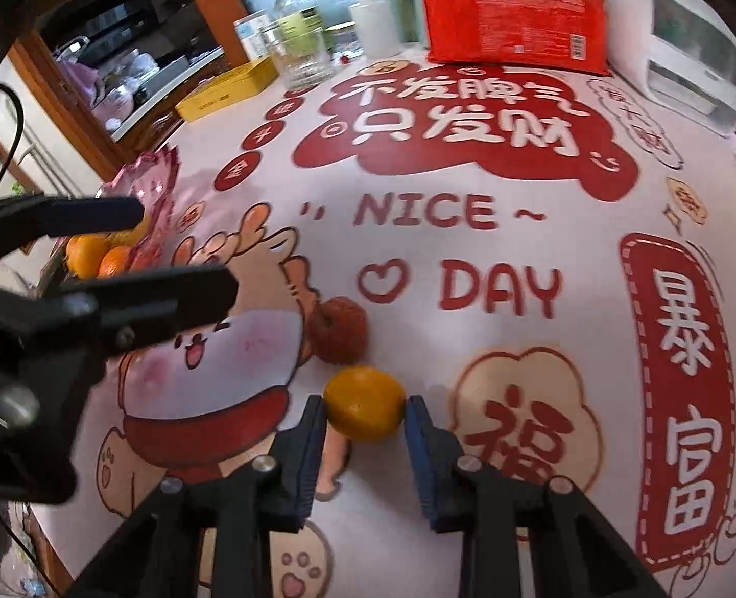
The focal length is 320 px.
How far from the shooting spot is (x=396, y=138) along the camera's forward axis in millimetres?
247

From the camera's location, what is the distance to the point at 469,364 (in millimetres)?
141

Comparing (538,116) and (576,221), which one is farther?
(538,116)

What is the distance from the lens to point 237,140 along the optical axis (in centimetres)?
33.2

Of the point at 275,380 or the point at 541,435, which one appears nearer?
the point at 541,435

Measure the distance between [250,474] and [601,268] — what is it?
7.85 inches

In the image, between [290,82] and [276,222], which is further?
[290,82]

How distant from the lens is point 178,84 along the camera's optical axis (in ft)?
3.444

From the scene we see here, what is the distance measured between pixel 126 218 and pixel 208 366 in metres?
0.102

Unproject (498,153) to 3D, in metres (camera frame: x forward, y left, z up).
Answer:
(0.214, -0.103, 0.117)

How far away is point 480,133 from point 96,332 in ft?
0.931

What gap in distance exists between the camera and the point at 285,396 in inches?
6.03

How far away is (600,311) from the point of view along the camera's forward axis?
13.6 centimetres

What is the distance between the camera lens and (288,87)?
38.0 centimetres

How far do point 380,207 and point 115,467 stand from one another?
27.6cm

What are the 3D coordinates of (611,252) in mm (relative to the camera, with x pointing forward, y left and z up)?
(151, -152, 33)

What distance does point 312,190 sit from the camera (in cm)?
23.3

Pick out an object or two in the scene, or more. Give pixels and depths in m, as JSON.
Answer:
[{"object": "pink cartoon tablecloth", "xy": [543, 380], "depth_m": 0.128}, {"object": "wrinkled dark red fruit", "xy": [339, 331], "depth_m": 0.140}]
